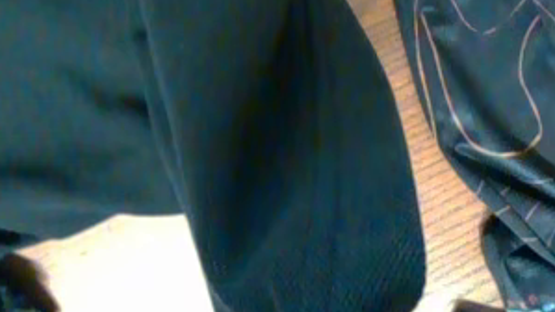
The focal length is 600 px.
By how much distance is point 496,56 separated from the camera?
0.27m

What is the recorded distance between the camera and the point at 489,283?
0.28 metres

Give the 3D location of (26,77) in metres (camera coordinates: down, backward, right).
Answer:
(-0.036, -0.283, -0.113)

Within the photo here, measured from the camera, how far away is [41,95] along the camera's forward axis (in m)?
0.28

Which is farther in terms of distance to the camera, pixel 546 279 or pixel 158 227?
pixel 158 227

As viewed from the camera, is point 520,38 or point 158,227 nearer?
point 520,38

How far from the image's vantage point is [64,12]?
0.914 ft

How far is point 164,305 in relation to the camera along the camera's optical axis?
0.29 m

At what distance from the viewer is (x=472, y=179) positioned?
0.27 meters

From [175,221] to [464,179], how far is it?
0.14m

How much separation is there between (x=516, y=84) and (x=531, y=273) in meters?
0.09

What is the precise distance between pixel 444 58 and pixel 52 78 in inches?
7.01

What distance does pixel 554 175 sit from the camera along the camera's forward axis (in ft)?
0.87

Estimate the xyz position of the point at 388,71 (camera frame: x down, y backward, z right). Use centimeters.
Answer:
(-3.9, -27.5, 5.2)

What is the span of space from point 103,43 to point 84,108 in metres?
0.03

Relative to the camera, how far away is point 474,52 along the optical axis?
269 mm

